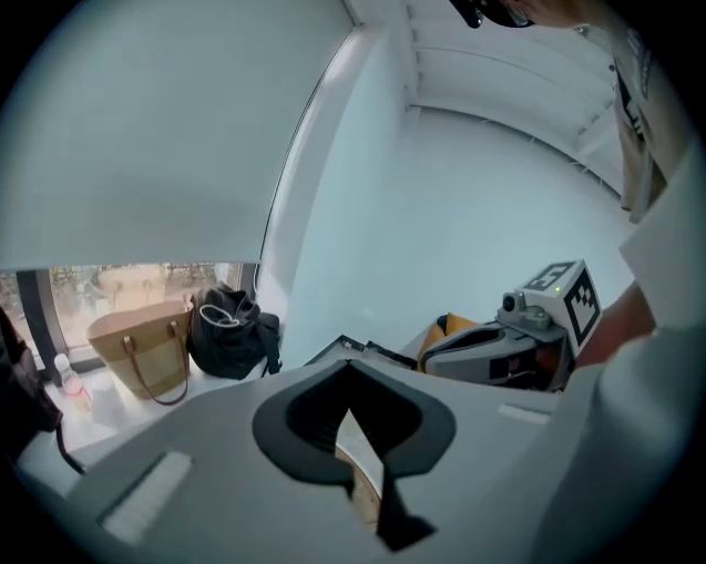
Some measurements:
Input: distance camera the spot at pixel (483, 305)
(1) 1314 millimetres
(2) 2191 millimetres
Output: 1
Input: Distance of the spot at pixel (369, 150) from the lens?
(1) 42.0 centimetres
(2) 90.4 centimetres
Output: 2
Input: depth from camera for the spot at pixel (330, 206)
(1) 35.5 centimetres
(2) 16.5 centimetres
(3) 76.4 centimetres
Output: 3
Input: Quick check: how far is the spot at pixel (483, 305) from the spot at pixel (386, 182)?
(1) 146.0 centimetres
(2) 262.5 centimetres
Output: 1
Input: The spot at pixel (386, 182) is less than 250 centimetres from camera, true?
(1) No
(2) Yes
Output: 2
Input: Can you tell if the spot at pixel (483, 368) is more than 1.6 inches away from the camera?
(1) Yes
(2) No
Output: 1
